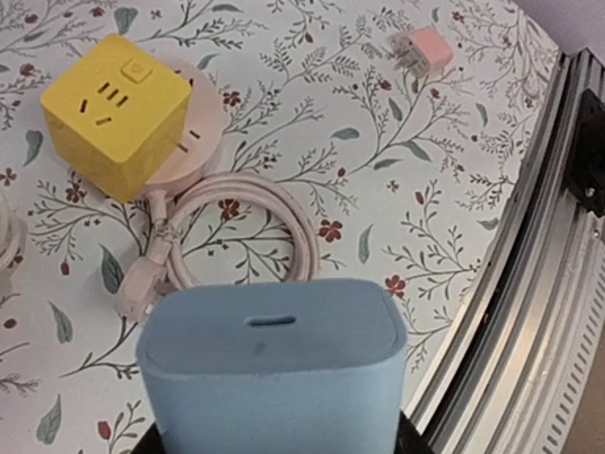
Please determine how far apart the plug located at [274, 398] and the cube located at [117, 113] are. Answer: Best guess: 7.1 inches.
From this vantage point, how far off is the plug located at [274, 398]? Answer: The plug located at [274, 398] sits about 2.4 inches away.
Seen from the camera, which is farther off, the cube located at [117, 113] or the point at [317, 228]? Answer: The point at [317, 228] is the more distant one.
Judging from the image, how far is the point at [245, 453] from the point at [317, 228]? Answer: I'd say 10.0 inches.
